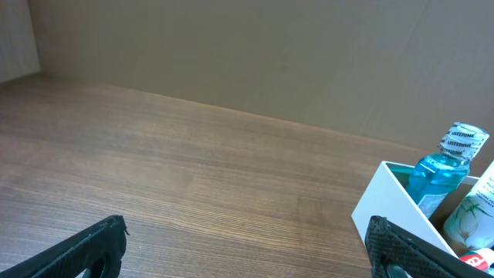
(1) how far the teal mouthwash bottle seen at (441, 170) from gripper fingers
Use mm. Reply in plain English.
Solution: 269 millimeters.
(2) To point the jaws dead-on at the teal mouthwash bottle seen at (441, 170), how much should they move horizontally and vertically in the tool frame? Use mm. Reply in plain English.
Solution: It's 208 millimeters right and 73 millimeters down in the gripper's frame.
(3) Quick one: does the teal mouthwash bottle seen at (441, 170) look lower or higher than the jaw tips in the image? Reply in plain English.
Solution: In the image, the teal mouthwash bottle seen at (441, 170) appears higher than the jaw tips.
